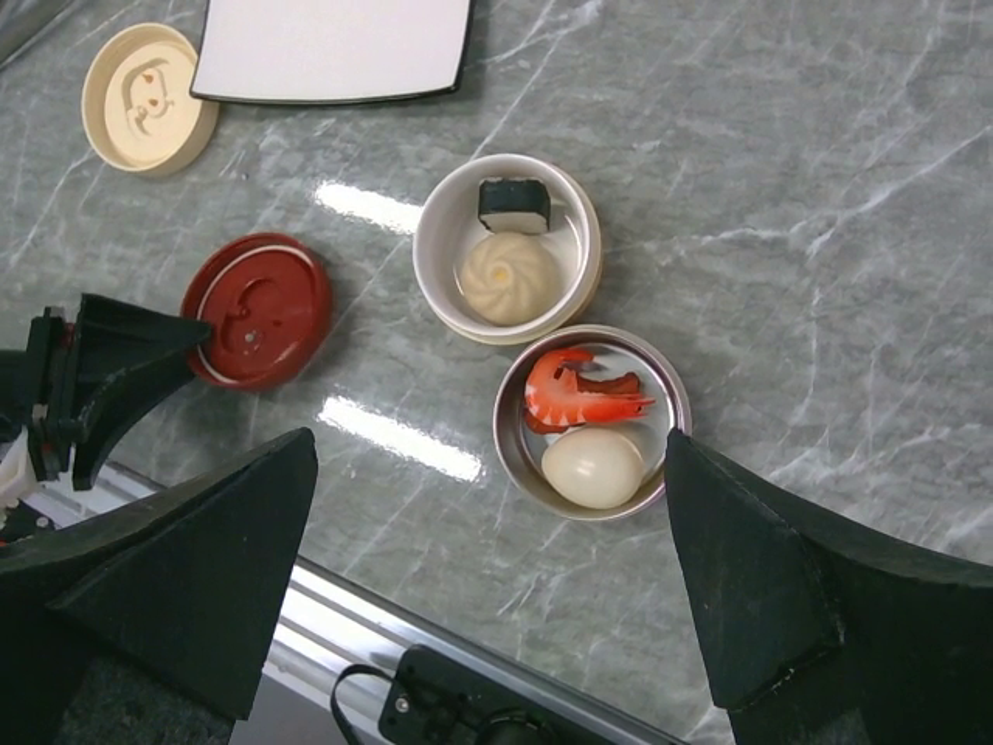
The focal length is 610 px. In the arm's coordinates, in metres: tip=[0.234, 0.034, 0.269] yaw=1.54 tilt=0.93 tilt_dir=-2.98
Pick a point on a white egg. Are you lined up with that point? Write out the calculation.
White egg: at (590, 467)
Going straight down, the gripper lands at: (596, 411)
Offset right in the image ≈ -0.004 m
Offset up in the image ≈ -0.033 m
Image right, in the arm's axes = (cos(yaw), sin(yaw)) = (cos(1.54), sin(1.54)) = (0.031, 1.000)
Image up, in the arm's axes = (-sin(yaw), cos(yaw)) = (-1.000, 0.031)
Move = offset right · image right + offset up · image up = -0.004 · (0.031, 1.000) + (-0.033) · (-1.000, 0.031) = (0.033, -0.005) m
Goal = tip + move = (0.234, 0.034) + (0.033, -0.005) = (0.267, 0.029) m
Distance to move = √(0.033² + (-0.005)²) = 0.033 m
Lined up (within 0.02 m)? 0.033 ≥ 0.02, so no
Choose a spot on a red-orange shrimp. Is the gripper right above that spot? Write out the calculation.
Red-orange shrimp: at (557, 398)
Going straight down, the gripper lands at: (596, 411)
Offset right in the image ≈ -0.022 m
Offset up in the image ≈ 0.008 m
Image right, in the arm's axes = (cos(yaw), sin(yaw)) = (cos(1.54), sin(1.54)) = (0.031, 1.000)
Image up, in the arm's axes = (-sin(yaw), cos(yaw)) = (-1.000, 0.031)
Move = offset right · image right + offset up · image up = -0.022 · (0.031, 1.000) + 0.008 · (-1.000, 0.031) = (-0.009, -0.022) m
Goal = tip + move = (0.234, 0.034) + (-0.009, -0.022) = (0.225, 0.012) m
Distance to move = √((-0.009)² + (-0.022)²) = 0.024 m
Lined up (within 0.02 m)? 0.024 ≥ 0.02, so no
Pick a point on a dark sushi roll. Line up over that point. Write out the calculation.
Dark sushi roll: at (512, 200)
Going straight down, the gripper lands at: (596, 411)
Offset right in the image ≈ -0.047 m
Offset up in the image ≈ 0.125 m
Image right, in the arm's axes = (cos(yaw), sin(yaw)) = (cos(1.54), sin(1.54)) = (0.031, 1.000)
Image up, in the arm's axes = (-sin(yaw), cos(yaw)) = (-1.000, 0.031)
Move = offset right · image right + offset up · image up = -0.047 · (0.031, 1.000) + 0.125 · (-1.000, 0.031) = (-0.126, -0.043) m
Goal = tip + move = (0.234, 0.034) + (-0.126, -0.043) = (0.108, -0.009) m
Distance to move = √((-0.126)² + (-0.043)²) = 0.133 m
Lined up already (within 0.02 m)? 0.133 ≥ 0.02, so no
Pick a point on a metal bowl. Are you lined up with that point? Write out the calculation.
Metal bowl: at (520, 450)
Going straight down, the gripper lands at: (596, 411)
Offset right in the image ≈ -0.050 m
Offset up in the image ≈ -0.026 m
Image right, in the arm's axes = (cos(yaw), sin(yaw)) = (cos(1.54), sin(1.54)) = (0.031, 1.000)
Image up, in the arm's axes = (-sin(yaw), cos(yaw)) = (-1.000, 0.031)
Move = offset right · image right + offset up · image up = -0.050 · (0.031, 1.000) + (-0.026) · (-1.000, 0.031) = (0.024, -0.051) m
Goal = tip + move = (0.234, 0.034) + (0.024, -0.051) = (0.258, -0.017) m
Distance to move = √(0.024² + (-0.051)²) = 0.056 m
Lined up (within 0.02 m)? 0.056 ≥ 0.02, so no
